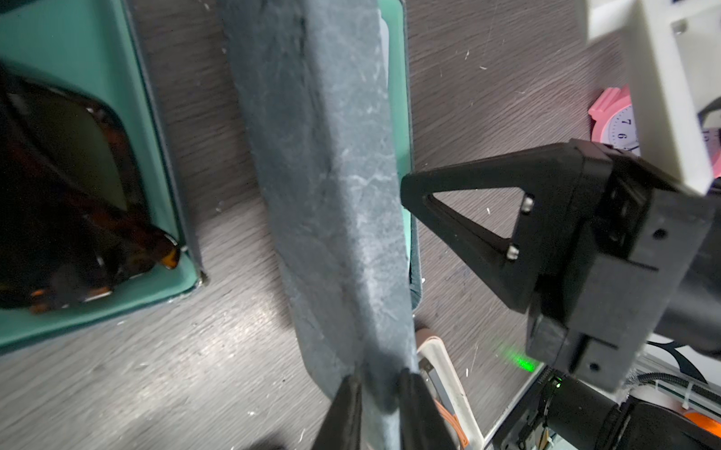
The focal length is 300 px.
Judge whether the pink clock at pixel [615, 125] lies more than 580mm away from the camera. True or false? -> False
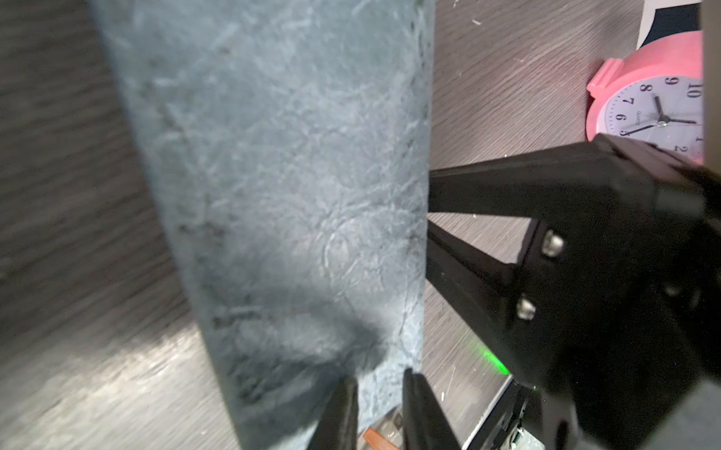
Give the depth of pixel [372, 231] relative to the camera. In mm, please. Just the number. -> 79
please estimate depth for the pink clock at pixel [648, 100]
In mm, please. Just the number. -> 231
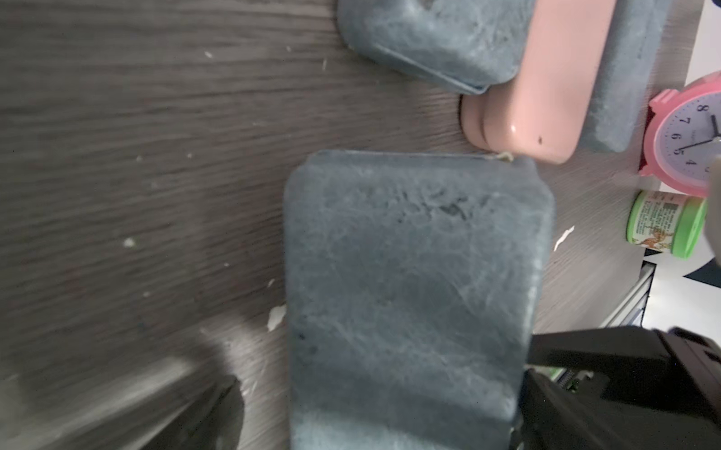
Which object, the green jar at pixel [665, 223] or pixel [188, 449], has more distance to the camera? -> green jar at pixel [665, 223]
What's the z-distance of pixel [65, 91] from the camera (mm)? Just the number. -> 68
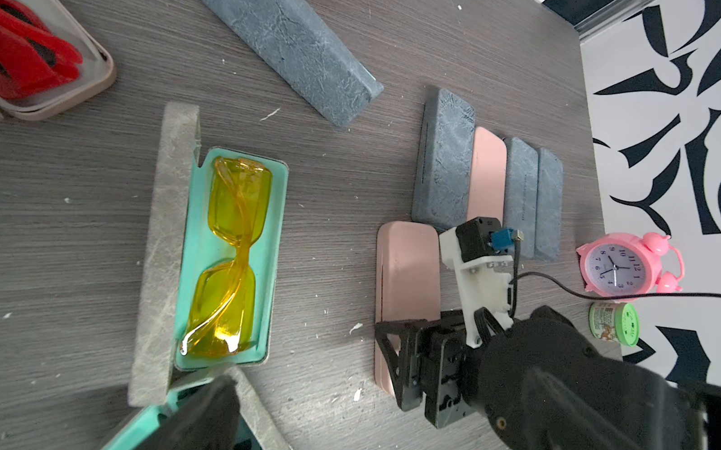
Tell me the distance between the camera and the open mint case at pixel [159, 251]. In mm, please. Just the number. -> 171
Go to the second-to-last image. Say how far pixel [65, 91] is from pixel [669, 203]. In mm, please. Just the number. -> 457
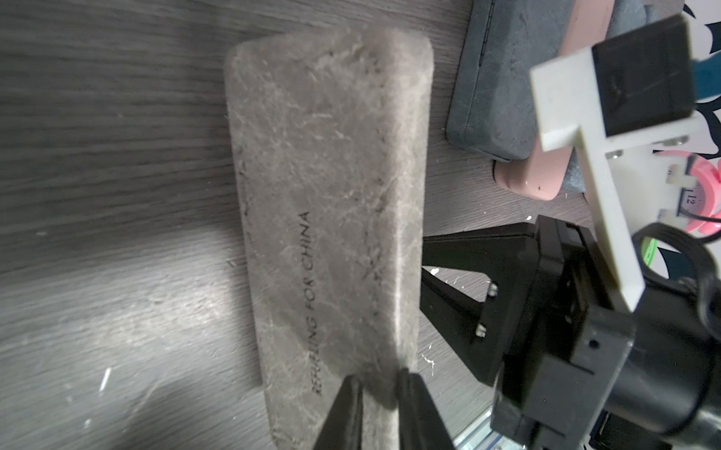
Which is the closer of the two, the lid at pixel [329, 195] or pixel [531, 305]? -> lid at pixel [329, 195]
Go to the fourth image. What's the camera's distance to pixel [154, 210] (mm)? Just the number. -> 172
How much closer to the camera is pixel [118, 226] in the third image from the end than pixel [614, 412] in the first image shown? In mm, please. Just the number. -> 216
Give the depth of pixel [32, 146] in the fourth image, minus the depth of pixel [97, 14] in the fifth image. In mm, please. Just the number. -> 120
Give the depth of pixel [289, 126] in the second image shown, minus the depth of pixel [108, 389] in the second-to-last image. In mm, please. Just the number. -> -154
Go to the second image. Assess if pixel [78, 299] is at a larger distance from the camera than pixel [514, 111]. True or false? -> False
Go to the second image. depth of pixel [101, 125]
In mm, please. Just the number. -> 74
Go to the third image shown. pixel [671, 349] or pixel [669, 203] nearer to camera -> pixel [671, 349]
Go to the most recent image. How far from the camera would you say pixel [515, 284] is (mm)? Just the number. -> 117
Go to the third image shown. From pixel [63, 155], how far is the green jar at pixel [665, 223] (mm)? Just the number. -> 457
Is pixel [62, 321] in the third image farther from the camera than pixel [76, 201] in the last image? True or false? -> False
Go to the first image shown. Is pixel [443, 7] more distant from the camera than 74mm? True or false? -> True
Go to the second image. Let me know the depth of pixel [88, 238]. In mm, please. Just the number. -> 78
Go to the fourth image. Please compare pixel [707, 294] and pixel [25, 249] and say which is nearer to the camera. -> pixel [25, 249]
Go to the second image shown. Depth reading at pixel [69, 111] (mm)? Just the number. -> 70
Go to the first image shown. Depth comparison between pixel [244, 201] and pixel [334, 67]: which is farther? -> pixel [244, 201]
